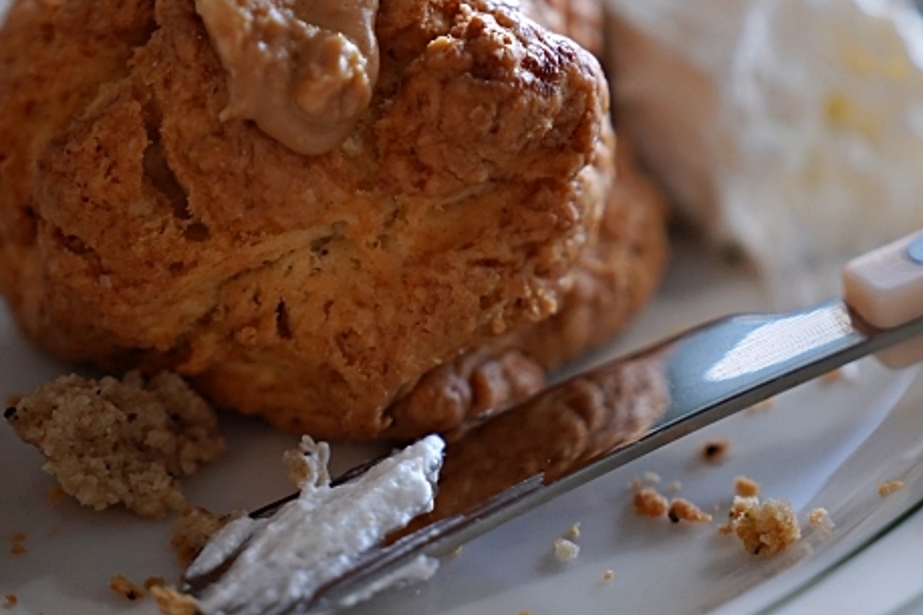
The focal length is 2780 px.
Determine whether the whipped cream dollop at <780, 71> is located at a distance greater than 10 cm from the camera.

yes

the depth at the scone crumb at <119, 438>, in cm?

27.8 cm

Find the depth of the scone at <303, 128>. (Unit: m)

0.270 m

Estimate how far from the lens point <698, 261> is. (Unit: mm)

315 mm

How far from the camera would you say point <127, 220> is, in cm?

27.5 cm

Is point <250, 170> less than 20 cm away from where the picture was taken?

no

